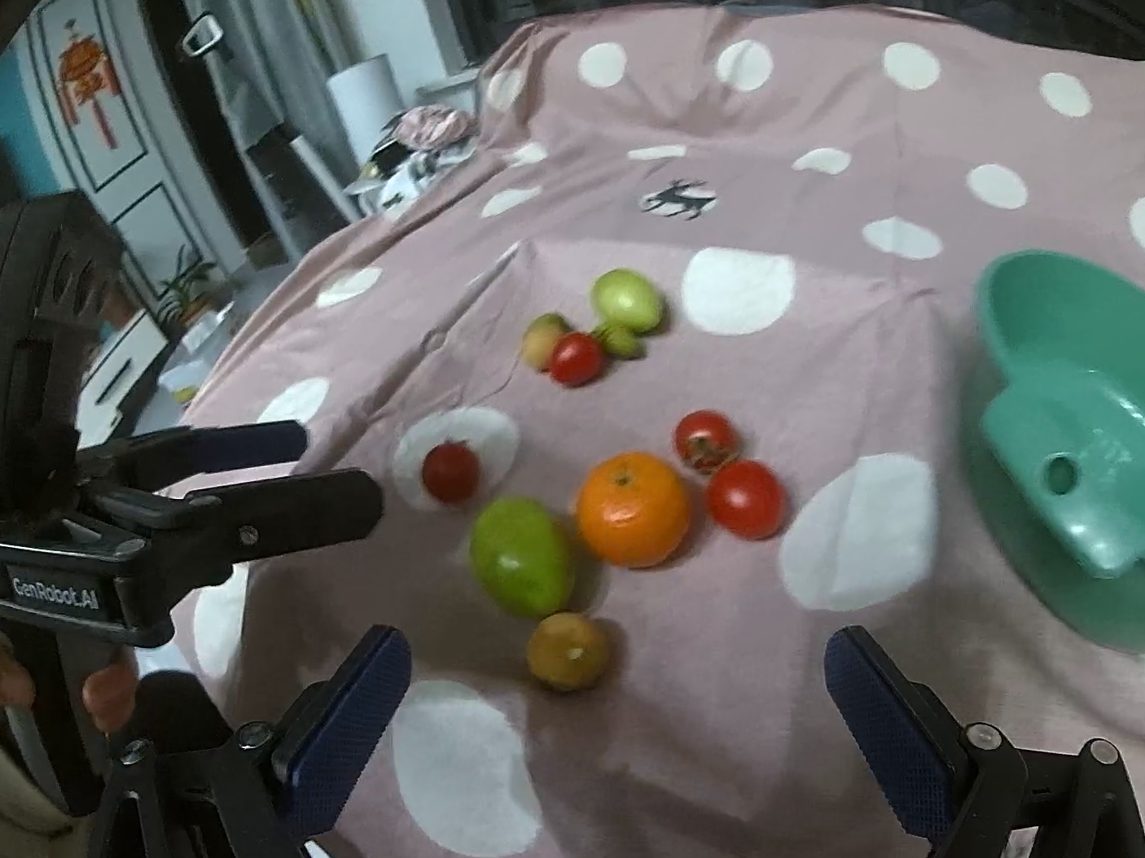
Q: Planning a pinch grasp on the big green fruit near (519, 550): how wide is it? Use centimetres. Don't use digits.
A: Three centimetres
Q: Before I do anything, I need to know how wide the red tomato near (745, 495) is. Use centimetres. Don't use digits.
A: Three centimetres
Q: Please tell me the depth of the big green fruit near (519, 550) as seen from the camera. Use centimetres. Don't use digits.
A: Seventeen centimetres
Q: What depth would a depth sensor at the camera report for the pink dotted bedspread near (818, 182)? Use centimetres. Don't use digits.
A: Forty centimetres
